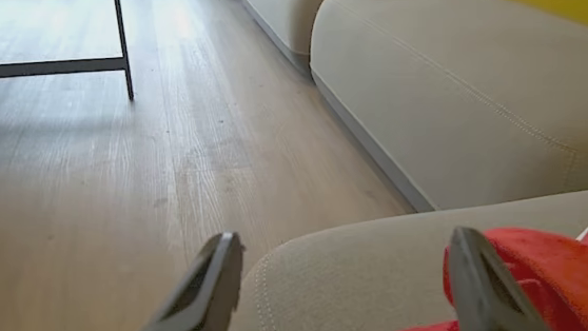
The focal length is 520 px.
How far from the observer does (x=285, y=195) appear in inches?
45.18

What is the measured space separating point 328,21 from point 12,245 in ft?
3.012

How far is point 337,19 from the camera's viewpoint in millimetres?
1361

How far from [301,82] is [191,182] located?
2.276ft

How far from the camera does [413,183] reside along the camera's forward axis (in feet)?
3.217

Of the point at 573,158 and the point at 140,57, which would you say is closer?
the point at 573,158

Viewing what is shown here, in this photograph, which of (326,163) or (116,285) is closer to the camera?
(116,285)

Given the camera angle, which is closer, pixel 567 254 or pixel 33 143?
pixel 567 254

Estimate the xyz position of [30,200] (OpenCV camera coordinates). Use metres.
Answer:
(-0.540, 0.073, 1.124)

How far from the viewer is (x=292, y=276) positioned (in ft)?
1.295

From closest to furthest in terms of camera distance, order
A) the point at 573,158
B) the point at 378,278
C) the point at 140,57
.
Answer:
the point at 378,278
the point at 573,158
the point at 140,57

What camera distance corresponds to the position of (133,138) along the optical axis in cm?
137.2

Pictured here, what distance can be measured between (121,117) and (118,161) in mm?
262

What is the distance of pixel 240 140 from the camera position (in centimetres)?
137.1

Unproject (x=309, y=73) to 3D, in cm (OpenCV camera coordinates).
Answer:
(5.1, -30.5, 175.0)

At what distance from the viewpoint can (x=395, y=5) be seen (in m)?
1.230

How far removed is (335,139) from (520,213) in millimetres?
953

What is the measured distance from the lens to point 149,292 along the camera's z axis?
884mm

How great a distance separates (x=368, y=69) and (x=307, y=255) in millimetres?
805

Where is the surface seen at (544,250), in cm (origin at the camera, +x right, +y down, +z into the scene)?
(11.4, 3.9, 23.1)

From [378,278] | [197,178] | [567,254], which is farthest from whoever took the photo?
[197,178]

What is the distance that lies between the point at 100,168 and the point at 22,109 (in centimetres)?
46.1

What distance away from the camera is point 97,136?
1.380 meters
